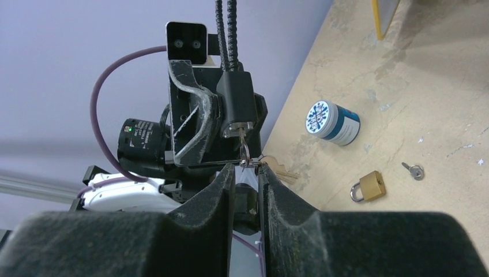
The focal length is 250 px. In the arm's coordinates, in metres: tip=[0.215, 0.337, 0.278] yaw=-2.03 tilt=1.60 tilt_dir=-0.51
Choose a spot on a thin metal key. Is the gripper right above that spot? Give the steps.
Thin metal key: at (416, 171)
Spot straight below the gripper: right of the image
Offset right in the image: about -0.025 m
Offset up in the image: about 0.098 m
Image right, in the arm's axes = (cos(yaw), sin(yaw)) = (cos(-2.03), sin(-2.03)) = (-0.443, -0.896)
Image up, in the arm's axes = (-sin(yaw), cos(yaw)) = (0.896, -0.443)
Move = offset right * image right + offset up * image up = -0.025 * (-0.443, -0.896) + 0.098 * (0.896, -0.443) = (0.099, -0.021) m
Goal = tip + move = (0.215, 0.337) + (0.099, -0.021) = (0.314, 0.316) m
Distance to move = sqrt(0.099^2 + (-0.021)^2) = 0.101 m
Lined up (within 0.02 m)? 0.101 >= 0.02, so no
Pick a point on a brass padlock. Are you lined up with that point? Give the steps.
Brass padlock: at (372, 187)
Spot straight below the gripper: right of the image
Offset right in the image: about -0.085 m
Offset up in the image: about 0.103 m
Image right, in the arm's axes = (cos(yaw), sin(yaw)) = (cos(-2.03), sin(-2.03)) = (-0.443, -0.896)
Image up, in the arm's axes = (-sin(yaw), cos(yaw)) = (0.896, -0.443)
Move = offset right * image right + offset up * image up = -0.085 * (-0.443, -0.896) + 0.103 * (0.896, -0.443) = (0.130, 0.031) m
Goal = tip + move = (0.215, 0.337) + (0.130, 0.031) = (0.345, 0.368) m
Distance to move = sqrt(0.130^2 + 0.031^2) = 0.134 m
Lined up (within 0.02 m)? 0.134 >= 0.02, so no
